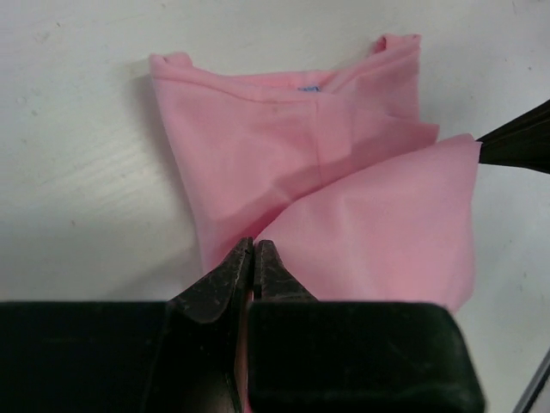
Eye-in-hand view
does the surface at (517,55) sit further than 600 millimeters away from the lens
Return a boolean.
Answer:
False
For the surface at (234,74) and the surface at (180,97), how much farther from the camera is the first? Answer in a sentence.
Answer:
Behind the surface at (180,97), at a greater camera distance, sits the surface at (234,74), by 31 millimeters.
Which has the larger distance to the camera, the surface at (448,281) or the surface at (183,169)? Answer in a sentence.
Answer:
Comparing the surface at (448,281) with the surface at (183,169), the object at greater depth is the surface at (448,281).
quick check: the surface at (330,16) or the surface at (253,83) closer to cam? Answer in a sentence.
Answer:
Between the surface at (330,16) and the surface at (253,83), the lens is nearest to the surface at (253,83).
How far is the surface at (180,97) away from the surface at (330,16)? Answer in a sentence.
Answer:
The direct distance between the surface at (180,97) and the surface at (330,16) works out to 140 millimeters.
What's the spatial distance between the surface at (234,74) and the surface at (183,169)? Answer in a sentence.
Answer:
The surface at (183,169) lies at a distance from the surface at (234,74) of about 71 millimeters.
